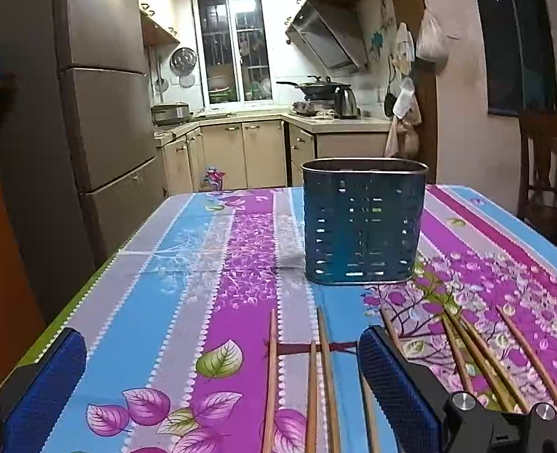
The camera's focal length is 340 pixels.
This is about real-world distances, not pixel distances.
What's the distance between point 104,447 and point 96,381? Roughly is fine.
8 cm.
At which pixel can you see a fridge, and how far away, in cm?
89,74, 78 cm
